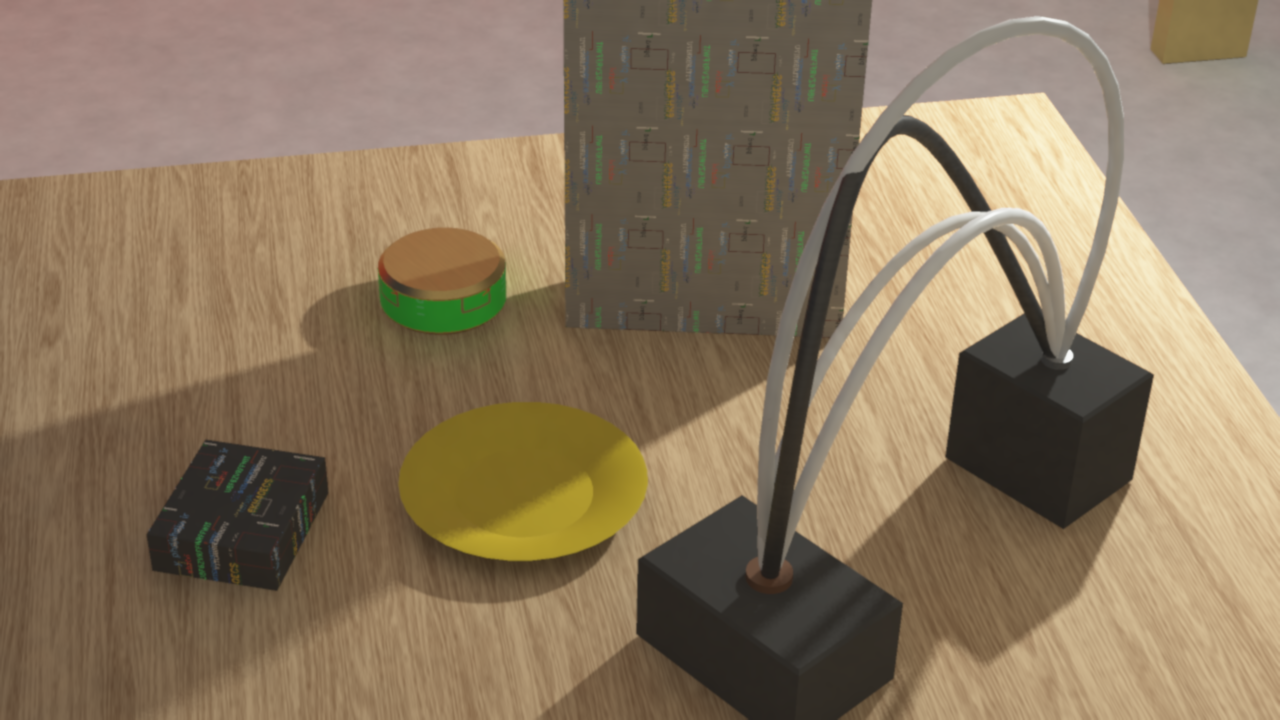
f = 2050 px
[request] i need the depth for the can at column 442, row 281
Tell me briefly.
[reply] Maybe 134cm.
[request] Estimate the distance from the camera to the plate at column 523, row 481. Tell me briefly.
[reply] 122cm from the camera.
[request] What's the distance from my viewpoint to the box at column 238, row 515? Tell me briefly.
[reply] Approximately 116cm.
